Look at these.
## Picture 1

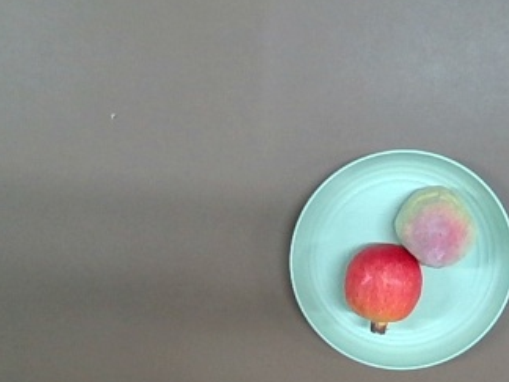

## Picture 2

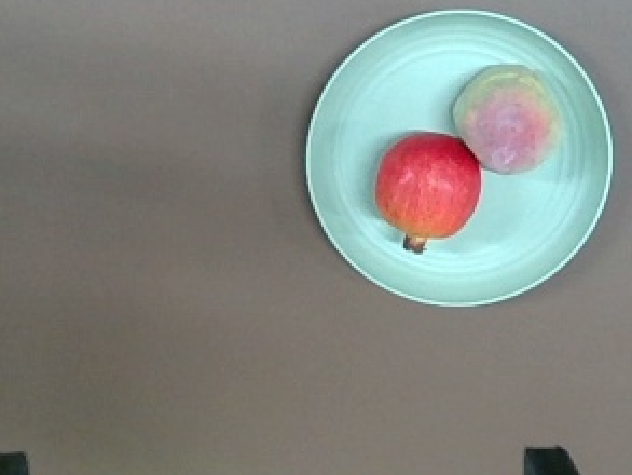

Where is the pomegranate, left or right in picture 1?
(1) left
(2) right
(2) right
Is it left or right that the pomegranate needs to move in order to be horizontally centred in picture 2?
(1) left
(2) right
(1) left
